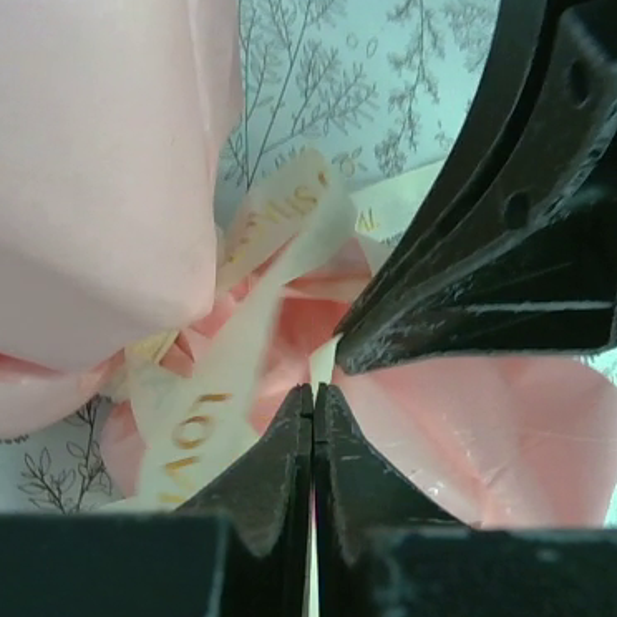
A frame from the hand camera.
the pink paper @ (x=10, y=93) L-R distance from jaws: Left: 4.6 cm
TCP to the pink paper @ (x=10, y=93) along tool axis: 0.9 cm
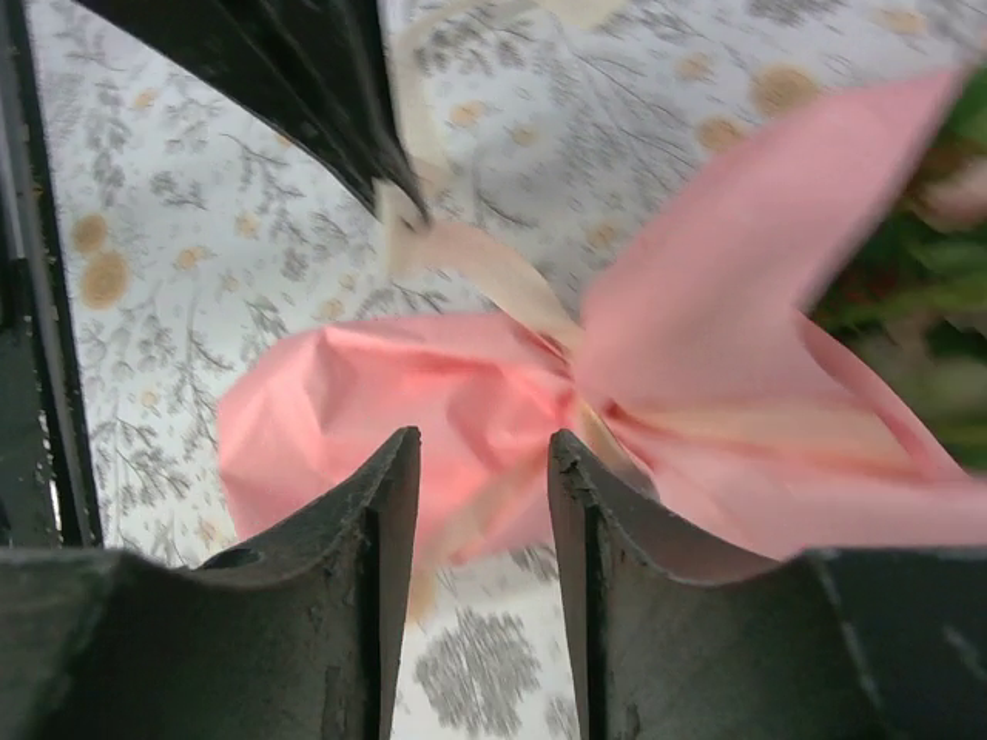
the pink paper @ (x=694, y=322) L-R distance from jaws: Right: 6.6 cm
TCP to the pink paper @ (x=694, y=322) along tool axis: 4.9 cm
